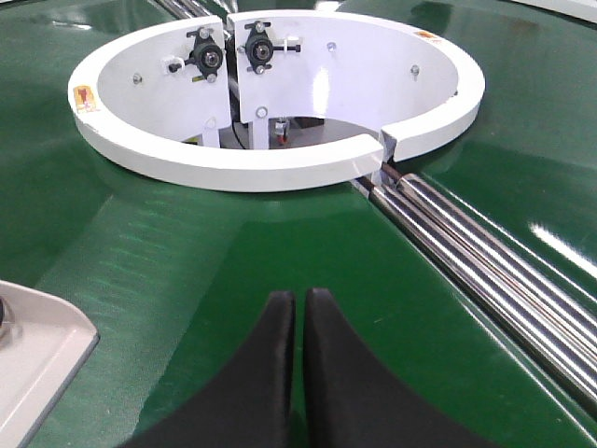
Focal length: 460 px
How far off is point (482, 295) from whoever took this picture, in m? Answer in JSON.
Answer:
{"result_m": 0.431}
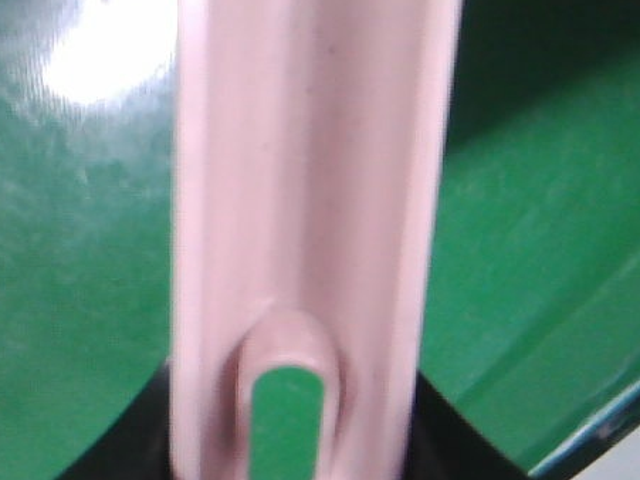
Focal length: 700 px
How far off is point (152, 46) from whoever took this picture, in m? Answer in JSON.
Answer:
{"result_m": 0.154}
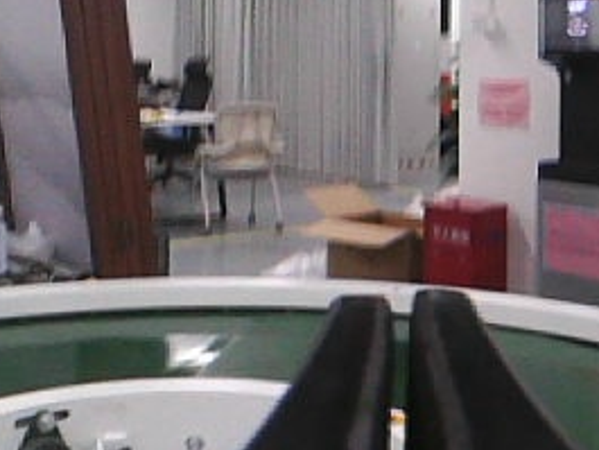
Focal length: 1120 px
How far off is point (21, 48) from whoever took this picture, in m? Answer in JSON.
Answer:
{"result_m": 2.346}
